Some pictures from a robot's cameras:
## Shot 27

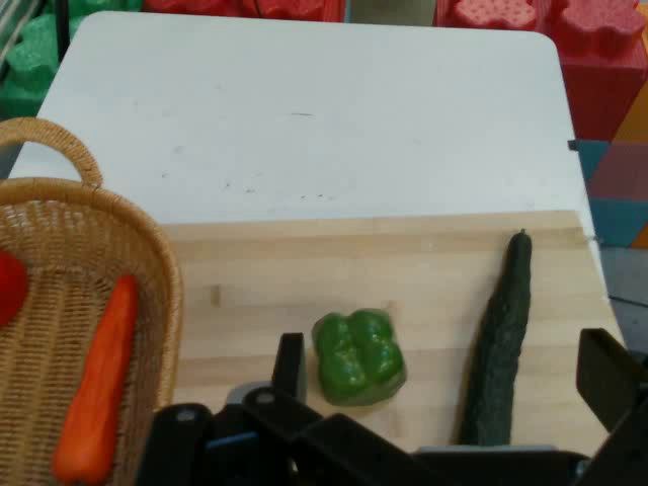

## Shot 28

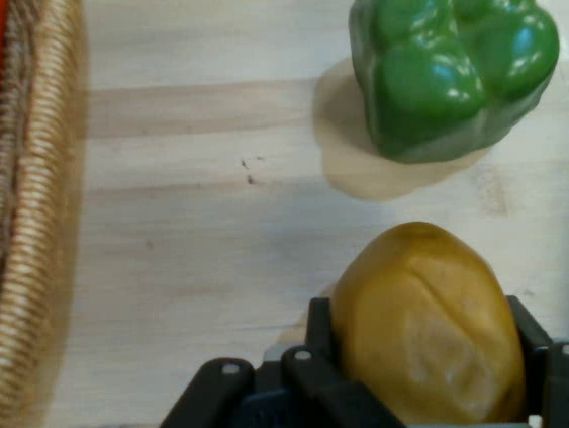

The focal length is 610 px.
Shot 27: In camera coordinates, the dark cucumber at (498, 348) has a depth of 0.476 m.
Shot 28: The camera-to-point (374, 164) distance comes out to 0.252 m.
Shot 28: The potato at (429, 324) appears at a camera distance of 0.147 m.
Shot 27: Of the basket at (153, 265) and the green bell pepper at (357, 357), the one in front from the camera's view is the green bell pepper.
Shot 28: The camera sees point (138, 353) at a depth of 0.229 m.
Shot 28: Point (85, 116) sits 0.263 m from the camera.
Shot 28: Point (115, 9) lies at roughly 0.281 m from the camera.
